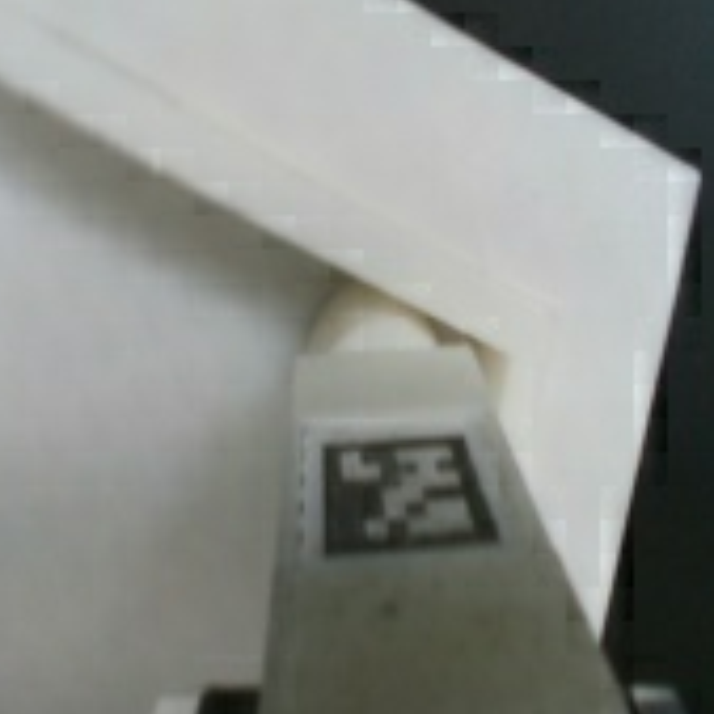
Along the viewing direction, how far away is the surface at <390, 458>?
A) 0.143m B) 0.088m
B
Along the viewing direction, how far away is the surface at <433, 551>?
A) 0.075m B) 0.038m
A
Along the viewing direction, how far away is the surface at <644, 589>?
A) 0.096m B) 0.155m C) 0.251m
B
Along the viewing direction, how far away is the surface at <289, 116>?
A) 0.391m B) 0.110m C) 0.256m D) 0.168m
B
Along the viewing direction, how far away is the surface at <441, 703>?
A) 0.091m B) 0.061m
B
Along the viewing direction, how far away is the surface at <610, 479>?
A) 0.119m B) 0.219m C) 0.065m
A
